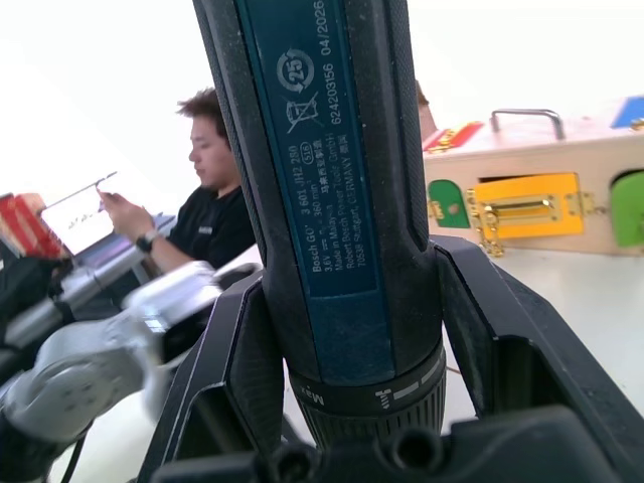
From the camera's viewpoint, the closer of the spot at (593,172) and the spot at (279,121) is the spot at (279,121).
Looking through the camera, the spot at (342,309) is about 2.9 inches away.
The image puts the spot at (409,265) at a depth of 2.8 inches.
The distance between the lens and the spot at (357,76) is 2.4 inches.
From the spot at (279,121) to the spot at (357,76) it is 0.6 inches.
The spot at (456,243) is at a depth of 3.3 inches.
